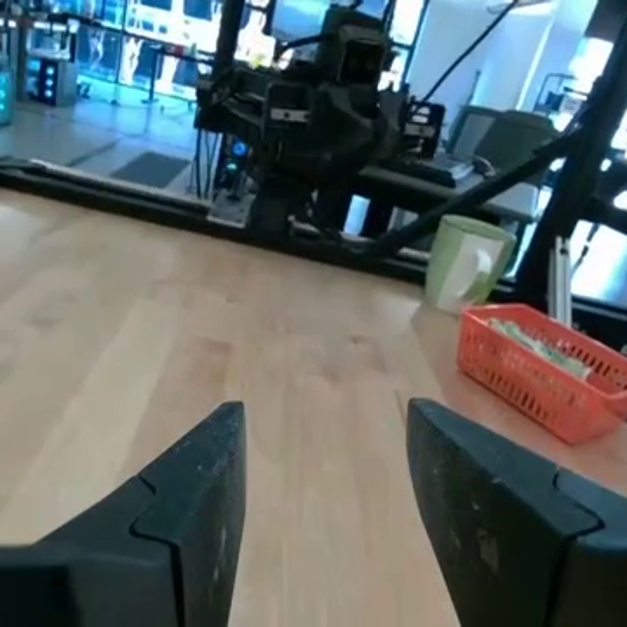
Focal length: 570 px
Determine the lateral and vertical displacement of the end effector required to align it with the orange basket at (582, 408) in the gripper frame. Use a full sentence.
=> The alignment correction needed for the orange basket at (582, 408) in the end effector's frame is 23.3 centimetres right and 16.0 centimetres down.
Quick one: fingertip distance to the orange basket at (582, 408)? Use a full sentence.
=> The orange basket at (582, 408) is located 40.8 centimetres from the end effector's fingertips.
